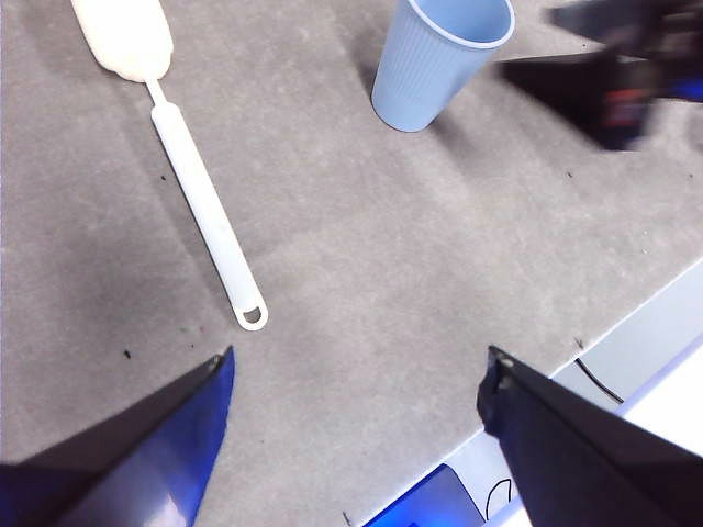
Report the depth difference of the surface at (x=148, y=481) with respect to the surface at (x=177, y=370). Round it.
Roughly -21 centimeters
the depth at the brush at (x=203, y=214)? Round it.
Roughly 32 centimeters
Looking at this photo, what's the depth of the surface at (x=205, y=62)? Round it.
Roughly 39 centimeters
